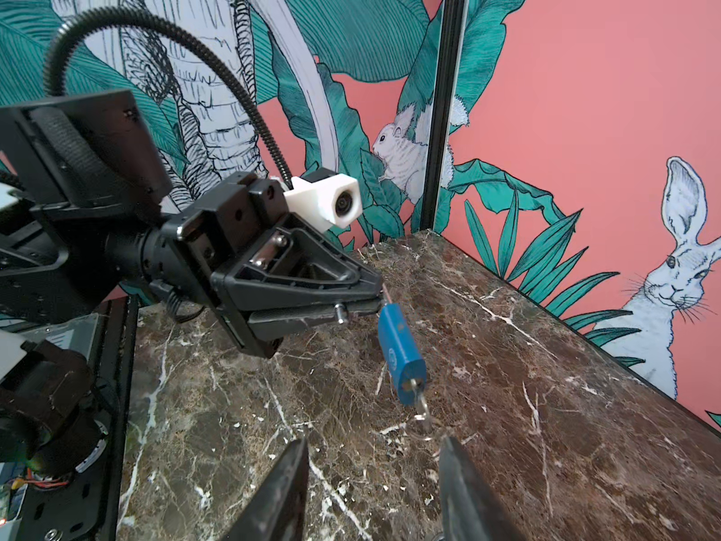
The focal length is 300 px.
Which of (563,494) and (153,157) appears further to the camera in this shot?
(563,494)

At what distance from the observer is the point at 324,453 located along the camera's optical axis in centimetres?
38.0

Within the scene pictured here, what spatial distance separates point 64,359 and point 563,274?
754 mm

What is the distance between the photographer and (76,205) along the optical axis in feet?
0.60

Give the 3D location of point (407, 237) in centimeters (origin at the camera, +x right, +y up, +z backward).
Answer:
(12.7, 8.0, -81.5)

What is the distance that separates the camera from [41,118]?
159mm

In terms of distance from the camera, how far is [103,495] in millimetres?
342

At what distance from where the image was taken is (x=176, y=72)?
0.50m

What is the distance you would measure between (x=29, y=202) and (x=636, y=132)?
680 mm

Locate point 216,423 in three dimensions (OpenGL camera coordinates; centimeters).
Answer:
(-19.5, -19.4, -41.4)

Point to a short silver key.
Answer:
[420,405]

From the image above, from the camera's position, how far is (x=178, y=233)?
0.15m

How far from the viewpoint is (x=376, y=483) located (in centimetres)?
35.2

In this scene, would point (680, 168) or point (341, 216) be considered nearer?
point (341, 216)

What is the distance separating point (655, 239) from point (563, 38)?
335 millimetres

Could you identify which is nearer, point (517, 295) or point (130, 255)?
point (130, 255)

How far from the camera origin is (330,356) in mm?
502

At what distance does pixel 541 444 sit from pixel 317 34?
71.0 centimetres
